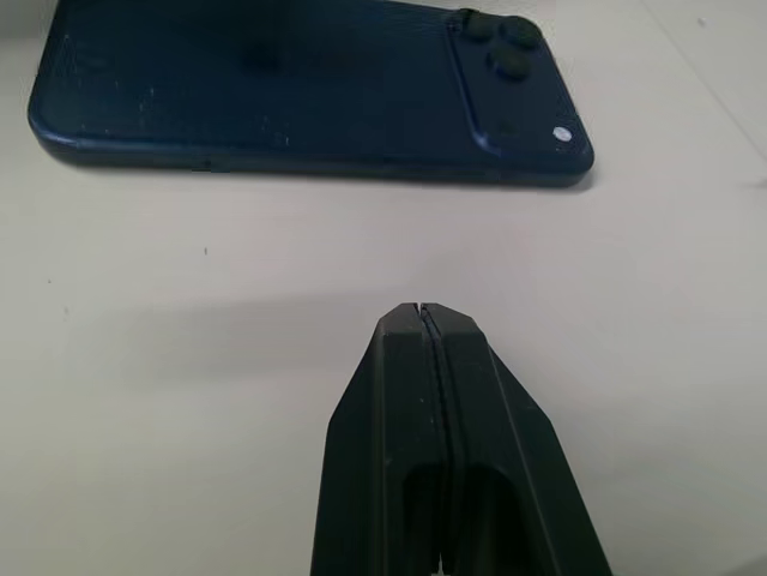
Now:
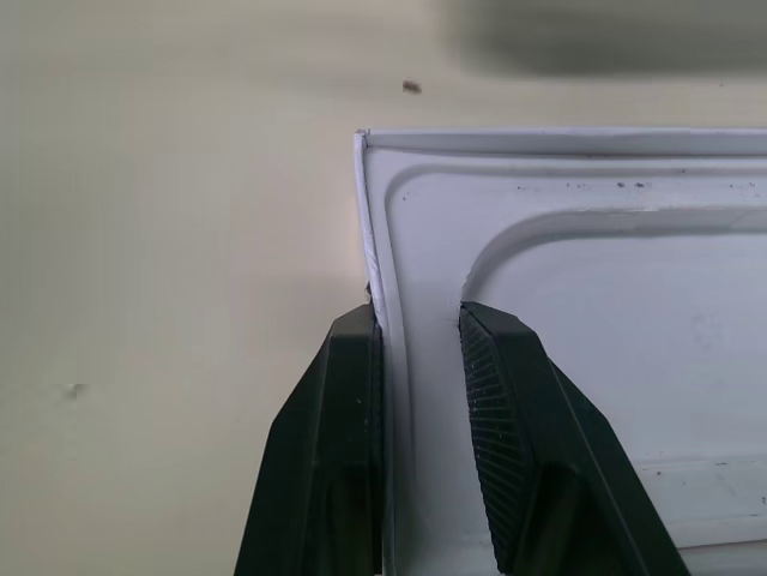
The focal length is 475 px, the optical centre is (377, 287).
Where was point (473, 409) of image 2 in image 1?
on the gripper
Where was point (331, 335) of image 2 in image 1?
on the gripper
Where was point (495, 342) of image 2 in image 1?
on the gripper
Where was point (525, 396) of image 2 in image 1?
on the gripper
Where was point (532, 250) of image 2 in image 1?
out of view
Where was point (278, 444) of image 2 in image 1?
on the gripper
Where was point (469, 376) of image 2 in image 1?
on the gripper
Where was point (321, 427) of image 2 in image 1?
on the gripper
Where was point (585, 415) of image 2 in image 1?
on the gripper
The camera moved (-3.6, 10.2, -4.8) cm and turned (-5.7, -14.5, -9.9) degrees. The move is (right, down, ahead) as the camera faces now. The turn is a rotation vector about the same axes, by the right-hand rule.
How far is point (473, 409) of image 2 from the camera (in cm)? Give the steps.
In image 1: it moves with the camera, so can't triangulate
Depth by eye ≈ 7.9 cm
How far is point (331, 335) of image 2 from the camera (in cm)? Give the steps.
In image 1: it moves with the camera, so can't triangulate
Depth by eye ≈ 7.6 cm
